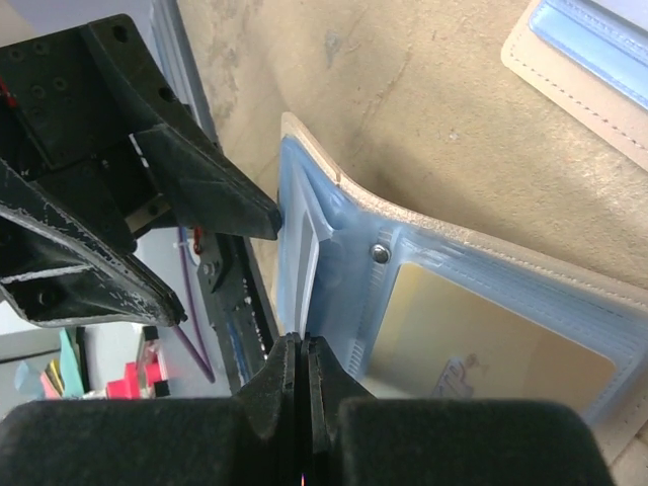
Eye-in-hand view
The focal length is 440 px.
What is the Euclidean distance between the surface at (255, 101) and the surface at (316, 78)? Roughly is fine.

9 cm

What is the Euclidean distance between the surface at (268, 393) and the surface at (564, 57)? Roughly is fine.

11 cm

What is the Euclidean distance between the surface at (325, 234) and the surface at (597, 250)? Roughly is fine.

8 cm

distance from camera to the surface at (316, 78)? Roughly is fine.

24 cm

Give me the depth of the surface at (268, 393). Roughly is fine.

9 cm

